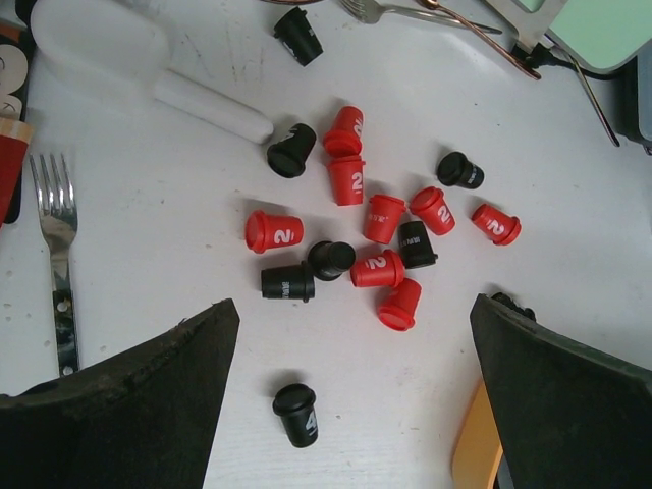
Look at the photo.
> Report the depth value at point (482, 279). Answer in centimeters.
Point (482, 279) has a depth from the camera of 43.4 cm.
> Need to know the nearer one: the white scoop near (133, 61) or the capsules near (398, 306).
Between the white scoop near (133, 61) and the capsules near (398, 306), the lens is nearest to the white scoop.
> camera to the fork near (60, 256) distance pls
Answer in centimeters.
The range from the camera to the fork near (60, 256) is 29.4 cm.
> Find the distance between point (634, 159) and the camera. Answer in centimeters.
Point (634, 159) sits 54.8 cm from the camera.
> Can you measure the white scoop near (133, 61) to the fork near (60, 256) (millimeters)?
The real-world distance between the white scoop near (133, 61) and the fork near (60, 256) is approximately 154 mm.
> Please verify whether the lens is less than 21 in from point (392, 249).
yes
